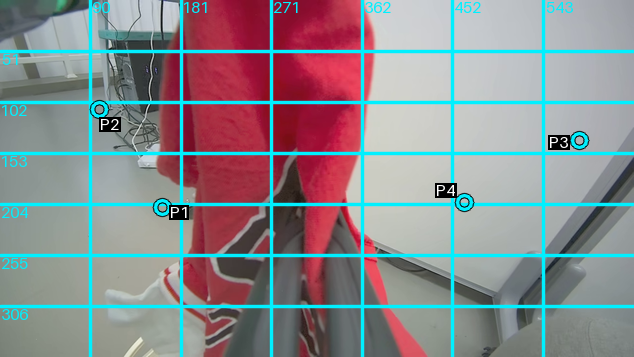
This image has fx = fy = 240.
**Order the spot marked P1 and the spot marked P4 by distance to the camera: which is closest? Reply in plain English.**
The spot marked P4.

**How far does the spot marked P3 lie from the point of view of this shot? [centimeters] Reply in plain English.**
About 42.5 cm from the camera.

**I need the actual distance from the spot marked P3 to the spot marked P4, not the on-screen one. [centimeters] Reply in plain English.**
They're about 23.8 cm apart.

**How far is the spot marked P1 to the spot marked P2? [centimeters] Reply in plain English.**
I'd say 140.3 cm.

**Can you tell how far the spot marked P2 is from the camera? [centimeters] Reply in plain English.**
168.5 cm or so.

